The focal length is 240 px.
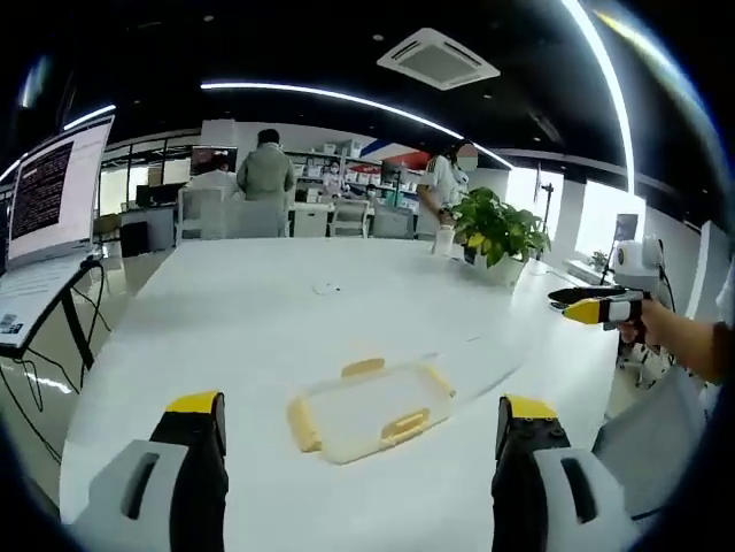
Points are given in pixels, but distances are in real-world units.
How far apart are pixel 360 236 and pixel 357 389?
123.16 inches

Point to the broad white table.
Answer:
(230, 335)

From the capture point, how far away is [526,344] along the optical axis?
0.42 meters

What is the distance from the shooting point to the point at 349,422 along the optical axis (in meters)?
0.24

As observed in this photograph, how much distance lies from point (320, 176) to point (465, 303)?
5649 mm

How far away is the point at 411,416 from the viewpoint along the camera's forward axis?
0.22 metres

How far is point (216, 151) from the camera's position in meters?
2.37

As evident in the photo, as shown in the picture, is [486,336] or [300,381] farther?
[486,336]

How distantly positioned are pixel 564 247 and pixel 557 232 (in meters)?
0.39

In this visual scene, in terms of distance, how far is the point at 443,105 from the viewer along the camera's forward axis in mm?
3399

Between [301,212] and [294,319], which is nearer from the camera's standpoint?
[294,319]

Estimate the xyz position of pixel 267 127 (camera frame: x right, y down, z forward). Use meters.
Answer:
(-2.290, -3.759, 4.585)

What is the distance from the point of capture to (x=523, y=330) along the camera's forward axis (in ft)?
1.57

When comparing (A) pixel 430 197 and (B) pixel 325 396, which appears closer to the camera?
(B) pixel 325 396

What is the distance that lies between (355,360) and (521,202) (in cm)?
651.7

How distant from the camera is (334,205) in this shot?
3.04 m

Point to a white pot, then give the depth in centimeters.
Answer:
(498, 271), 75.0 centimeters

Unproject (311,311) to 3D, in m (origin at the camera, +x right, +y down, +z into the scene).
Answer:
(-0.100, 0.052, 0.467)

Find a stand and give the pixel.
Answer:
(77,327)

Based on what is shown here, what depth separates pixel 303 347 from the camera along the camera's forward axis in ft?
1.17
